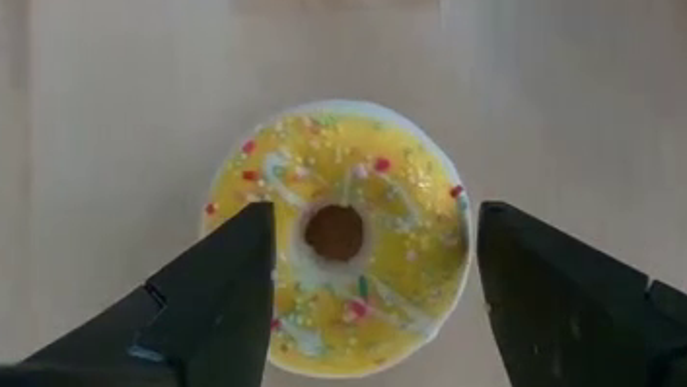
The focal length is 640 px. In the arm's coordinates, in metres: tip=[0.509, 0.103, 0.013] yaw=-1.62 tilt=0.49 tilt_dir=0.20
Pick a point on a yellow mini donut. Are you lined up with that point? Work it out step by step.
Yellow mini donut: at (337, 234)
Where the gripper would land: (392, 241)
Offset right in the image ≈ -0.010 m
Offset up in the image ≈ 0.002 m
Image right, in the arm's axes = (cos(yaw), sin(yaw)) = (cos(-1.62), sin(-1.62)) = (-0.049, -0.999)
Image up, in the arm's axes = (-sin(yaw), cos(yaw)) = (0.999, -0.049)
Move = offset right × image right + offset up × image up = -0.010 × (-0.049, -0.999) + 0.002 × (0.999, -0.049) = (0.002, 0.010) m
Goal = tip + move = (0.509, 0.103) + (0.002, 0.010) = (0.511, 0.113) m
Length of the move = √(0.002² + 0.010²) = 0.010 m
Lined up (within 0.02 m)? 0.010 < 0.02, so yes
